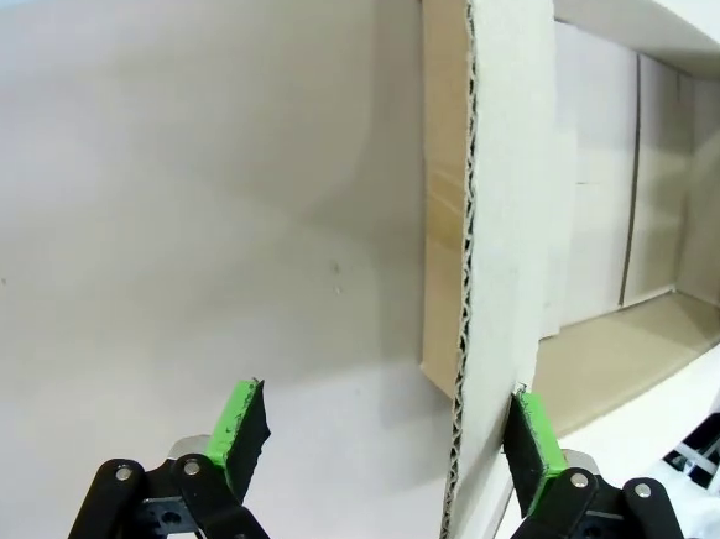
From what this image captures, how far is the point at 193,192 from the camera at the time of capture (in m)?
0.220

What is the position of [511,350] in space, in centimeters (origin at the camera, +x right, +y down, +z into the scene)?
(4.7, 2.5, 13.3)

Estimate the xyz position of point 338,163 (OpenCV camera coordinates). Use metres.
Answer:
(-0.012, -0.059, 0.247)

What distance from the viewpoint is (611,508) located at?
0.086m

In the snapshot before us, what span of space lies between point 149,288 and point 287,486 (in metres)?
0.177

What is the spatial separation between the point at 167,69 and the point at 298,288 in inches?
5.60

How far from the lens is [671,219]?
0.384 meters

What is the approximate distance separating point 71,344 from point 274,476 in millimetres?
166

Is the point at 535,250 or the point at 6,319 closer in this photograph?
the point at 535,250

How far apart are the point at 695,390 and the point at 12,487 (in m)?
0.559

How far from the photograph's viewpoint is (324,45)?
0.223 m

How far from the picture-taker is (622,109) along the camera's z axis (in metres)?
0.318

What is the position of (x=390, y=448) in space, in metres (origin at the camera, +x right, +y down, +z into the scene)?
(0.024, 0.137, 0.325)

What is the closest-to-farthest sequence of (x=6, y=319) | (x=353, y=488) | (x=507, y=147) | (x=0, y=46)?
1. (x=507, y=147)
2. (x=0, y=46)
3. (x=6, y=319)
4. (x=353, y=488)

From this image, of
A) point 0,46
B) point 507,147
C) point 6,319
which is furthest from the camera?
point 6,319

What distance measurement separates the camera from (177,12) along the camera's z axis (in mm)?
189

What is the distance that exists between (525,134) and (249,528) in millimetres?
123

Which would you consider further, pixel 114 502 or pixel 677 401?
pixel 677 401

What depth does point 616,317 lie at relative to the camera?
0.368 m

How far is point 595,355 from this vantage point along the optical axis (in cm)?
30.8

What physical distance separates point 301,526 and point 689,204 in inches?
19.62

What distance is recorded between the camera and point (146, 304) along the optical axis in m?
0.226

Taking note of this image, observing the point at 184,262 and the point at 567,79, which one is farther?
the point at 567,79
